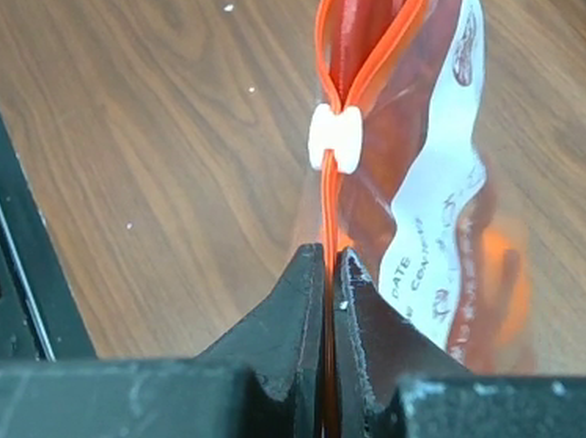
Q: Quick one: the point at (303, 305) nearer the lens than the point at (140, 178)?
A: yes
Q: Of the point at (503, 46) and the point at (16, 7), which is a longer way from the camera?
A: the point at (16, 7)
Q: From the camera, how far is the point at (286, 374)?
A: 7.6 centimetres
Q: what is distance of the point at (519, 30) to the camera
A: 46.0 centimetres
